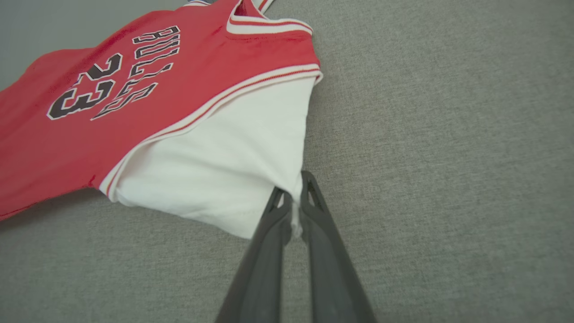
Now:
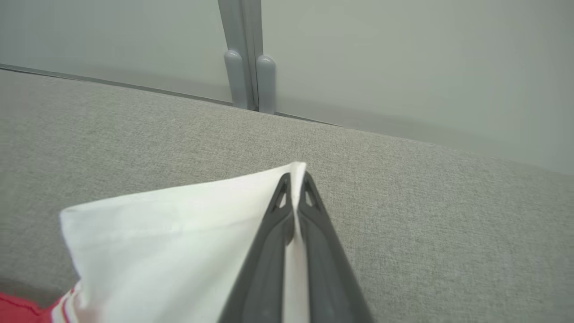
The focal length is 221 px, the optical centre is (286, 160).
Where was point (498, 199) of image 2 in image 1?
out of view
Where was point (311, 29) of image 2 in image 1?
out of view
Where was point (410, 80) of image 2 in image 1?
out of view
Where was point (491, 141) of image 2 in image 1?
out of view
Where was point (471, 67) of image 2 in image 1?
out of view
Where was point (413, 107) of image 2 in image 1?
out of view
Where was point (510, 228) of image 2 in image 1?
out of view
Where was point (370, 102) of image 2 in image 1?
out of view
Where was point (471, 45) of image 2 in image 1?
out of view
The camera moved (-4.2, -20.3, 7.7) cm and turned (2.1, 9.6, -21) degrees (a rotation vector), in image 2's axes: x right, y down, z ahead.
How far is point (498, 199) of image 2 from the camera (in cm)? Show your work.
Same point in image 1: out of view, so can't triangulate
Depth by eye ≈ 18.8 cm
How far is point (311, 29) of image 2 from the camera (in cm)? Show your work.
Same point in image 1: out of view, so can't triangulate
Depth by eye ≈ 37.3 cm
